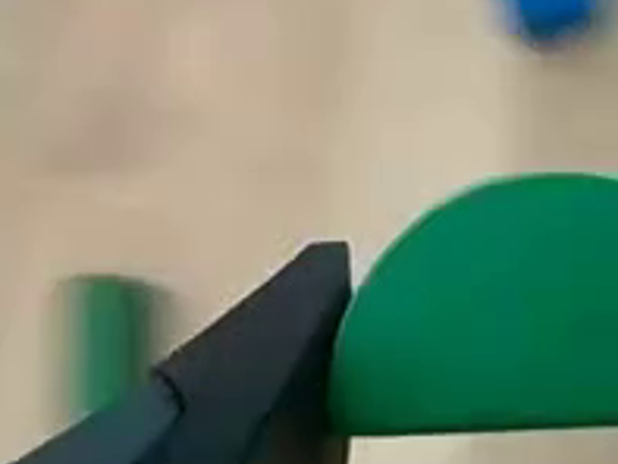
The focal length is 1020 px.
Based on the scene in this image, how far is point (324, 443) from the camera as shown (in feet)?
0.30

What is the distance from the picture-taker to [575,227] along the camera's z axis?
8.3 centimetres

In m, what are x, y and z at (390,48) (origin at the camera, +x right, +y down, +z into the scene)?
(0.024, -0.053, 0.290)

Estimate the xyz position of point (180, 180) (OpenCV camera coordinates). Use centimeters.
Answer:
(-3.6, -1.5, 29.9)

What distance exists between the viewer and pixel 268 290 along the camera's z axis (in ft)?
0.31

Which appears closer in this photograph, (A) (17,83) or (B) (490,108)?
(B) (490,108)

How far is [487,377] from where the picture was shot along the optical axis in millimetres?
84

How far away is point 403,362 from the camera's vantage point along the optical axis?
3.35 inches

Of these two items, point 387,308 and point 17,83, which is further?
point 17,83

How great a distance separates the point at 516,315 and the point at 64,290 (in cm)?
23.5

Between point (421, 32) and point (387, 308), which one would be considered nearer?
point (387, 308)

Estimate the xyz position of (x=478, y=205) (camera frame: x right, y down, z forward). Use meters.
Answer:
(0.014, -0.002, 0.085)

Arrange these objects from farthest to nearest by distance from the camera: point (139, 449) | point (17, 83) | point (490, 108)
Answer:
point (17, 83) → point (490, 108) → point (139, 449)

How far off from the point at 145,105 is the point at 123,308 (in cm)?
6.6

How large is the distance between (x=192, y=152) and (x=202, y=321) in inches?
1.96

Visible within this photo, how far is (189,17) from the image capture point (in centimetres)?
31.2

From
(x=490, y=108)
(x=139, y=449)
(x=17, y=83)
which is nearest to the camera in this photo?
(x=139, y=449)

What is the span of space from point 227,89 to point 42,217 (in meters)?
0.07

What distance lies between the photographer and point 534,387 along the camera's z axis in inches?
3.28

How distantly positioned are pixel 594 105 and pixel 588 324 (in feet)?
0.65

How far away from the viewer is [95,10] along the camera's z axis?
0.32 metres

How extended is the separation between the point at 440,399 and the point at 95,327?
19.8cm

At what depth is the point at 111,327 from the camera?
273mm
